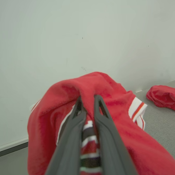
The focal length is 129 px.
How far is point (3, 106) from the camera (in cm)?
58.4
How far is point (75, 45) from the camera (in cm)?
64.4
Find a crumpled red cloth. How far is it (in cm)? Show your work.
Pixel: (169, 98)
Edge pixels: (168, 107), (173, 87)
Size in pixels = √((173 - 168)² + (107 - 87)²) = 21 px
Physical size ≈ 8.9 cm
Distance from the camera = focal length × physical size / size in pixels = 129 × 8.9 / 21 = 54.7 cm
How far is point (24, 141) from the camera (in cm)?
72.2
